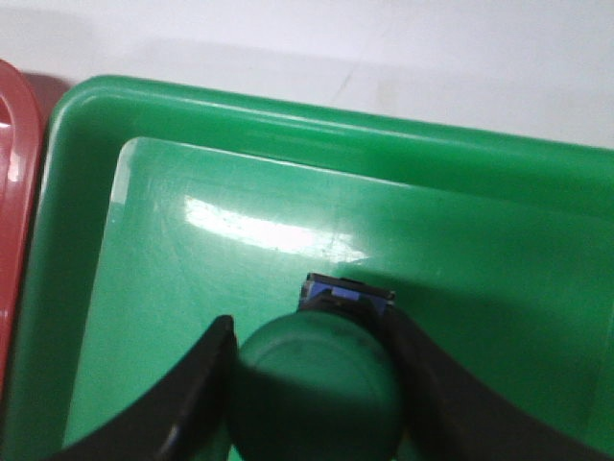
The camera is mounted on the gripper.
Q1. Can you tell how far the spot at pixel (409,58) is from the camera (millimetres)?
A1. 195

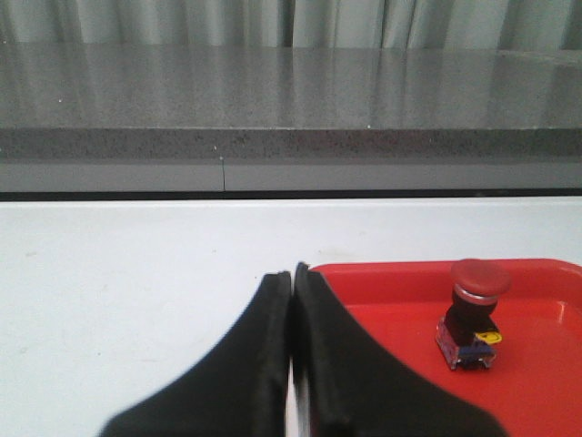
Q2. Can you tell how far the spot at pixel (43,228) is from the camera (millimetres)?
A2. 502

